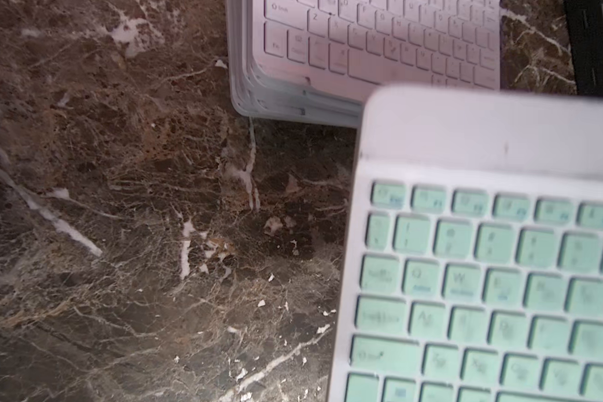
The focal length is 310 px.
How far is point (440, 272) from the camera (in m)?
0.13
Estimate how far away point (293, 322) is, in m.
0.26
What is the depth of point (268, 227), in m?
0.25
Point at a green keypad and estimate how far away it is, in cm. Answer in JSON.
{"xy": [538, 243], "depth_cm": 12.9}
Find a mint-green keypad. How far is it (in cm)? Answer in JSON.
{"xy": [495, 243], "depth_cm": 13.0}
